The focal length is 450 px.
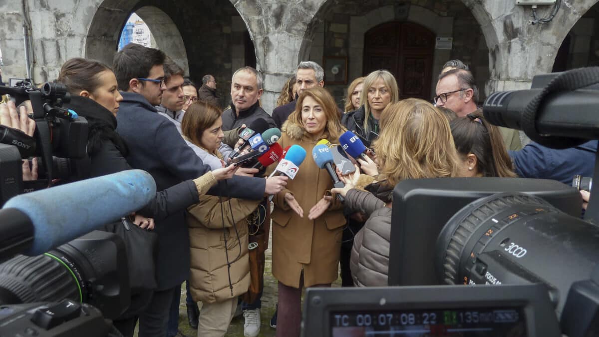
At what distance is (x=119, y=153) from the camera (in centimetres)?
187

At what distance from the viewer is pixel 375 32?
29.9 feet

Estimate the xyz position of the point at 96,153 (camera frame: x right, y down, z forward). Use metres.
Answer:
(-0.81, -0.06, 1.81)

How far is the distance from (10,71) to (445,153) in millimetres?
6958

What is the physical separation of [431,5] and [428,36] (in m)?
0.60

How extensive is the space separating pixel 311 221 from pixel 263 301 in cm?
121

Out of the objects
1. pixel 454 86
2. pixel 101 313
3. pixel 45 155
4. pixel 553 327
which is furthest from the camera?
pixel 454 86

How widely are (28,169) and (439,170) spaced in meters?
1.49

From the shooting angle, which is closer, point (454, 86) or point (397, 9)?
point (454, 86)

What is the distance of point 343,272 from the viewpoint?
3.09 m

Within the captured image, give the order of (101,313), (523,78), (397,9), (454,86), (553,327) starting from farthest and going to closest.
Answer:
1. (397,9)
2. (523,78)
3. (454,86)
4. (101,313)
5. (553,327)

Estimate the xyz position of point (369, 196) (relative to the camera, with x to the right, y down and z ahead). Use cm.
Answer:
(32, 13, 204)

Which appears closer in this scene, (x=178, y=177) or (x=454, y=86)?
(x=178, y=177)

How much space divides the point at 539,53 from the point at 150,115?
452 centimetres

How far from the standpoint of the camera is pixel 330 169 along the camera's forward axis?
233cm

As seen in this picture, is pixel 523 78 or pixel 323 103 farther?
pixel 523 78

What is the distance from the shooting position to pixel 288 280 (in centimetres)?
256

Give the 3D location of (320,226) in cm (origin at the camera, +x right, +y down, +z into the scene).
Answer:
(12, 33, 257)

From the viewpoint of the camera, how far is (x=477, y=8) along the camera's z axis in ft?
17.2

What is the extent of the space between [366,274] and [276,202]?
0.97 meters

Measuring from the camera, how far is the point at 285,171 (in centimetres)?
235

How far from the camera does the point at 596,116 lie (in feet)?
2.14

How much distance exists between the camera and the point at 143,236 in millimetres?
1670
